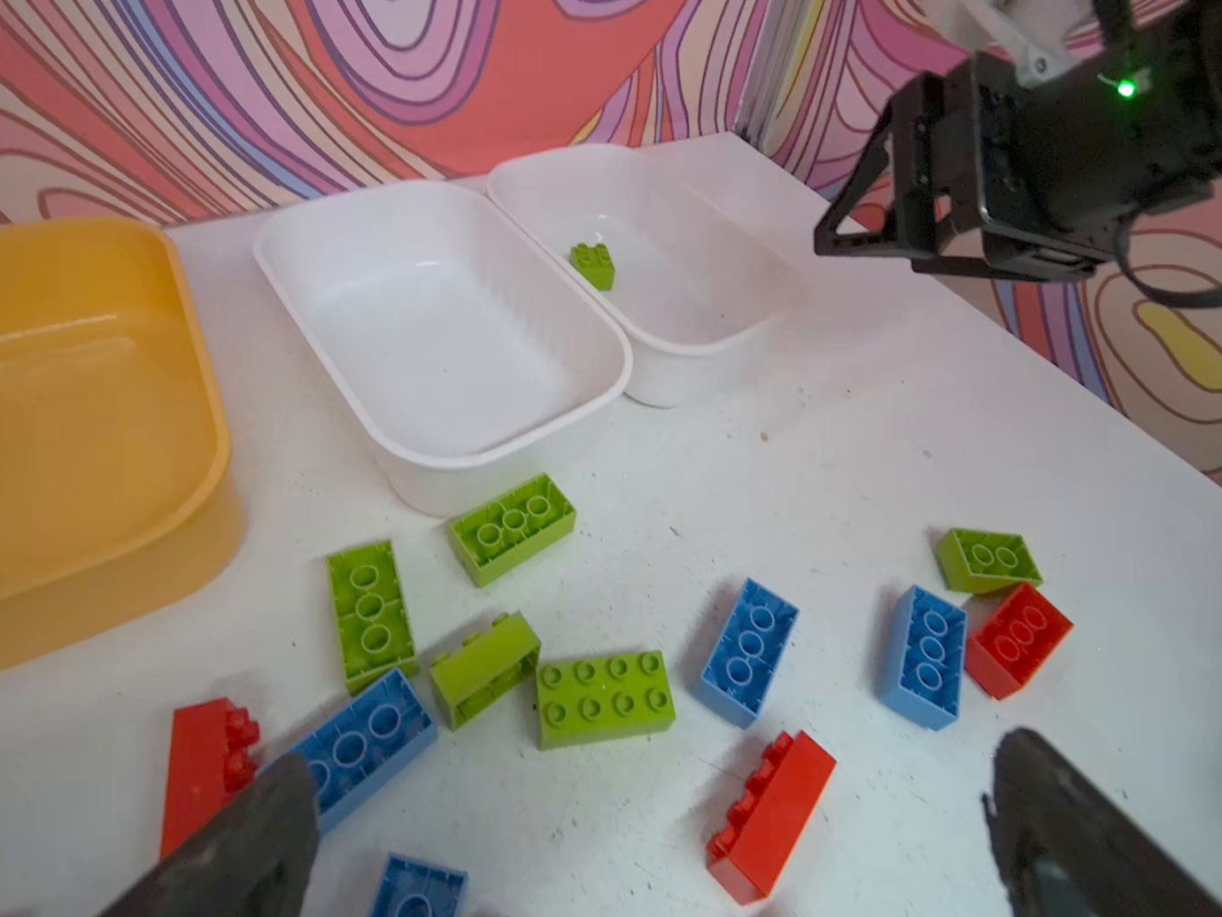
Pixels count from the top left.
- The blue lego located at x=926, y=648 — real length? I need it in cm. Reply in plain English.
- The true length of the blue lego located at x=926, y=648, not its pixel size, is 7.0 cm.
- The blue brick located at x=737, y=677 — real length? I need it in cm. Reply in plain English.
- The true length of the blue brick located at x=737, y=677, not its pixel size, is 6.9 cm.
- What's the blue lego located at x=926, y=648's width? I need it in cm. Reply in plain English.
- Measured across, the blue lego located at x=926, y=648 comes to 4.0 cm.
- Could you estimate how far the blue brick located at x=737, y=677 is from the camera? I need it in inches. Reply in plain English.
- The distance from the camera to the blue brick located at x=737, y=677 is 12.0 in.
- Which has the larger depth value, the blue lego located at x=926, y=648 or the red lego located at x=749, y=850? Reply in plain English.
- Between the blue lego located at x=926, y=648 and the red lego located at x=749, y=850, the object deeper in the scene is the blue lego.
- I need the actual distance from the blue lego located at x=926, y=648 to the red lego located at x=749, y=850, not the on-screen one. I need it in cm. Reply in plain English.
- As the crow flies, the blue lego located at x=926, y=648 to the red lego located at x=749, y=850 is 15.4 cm.
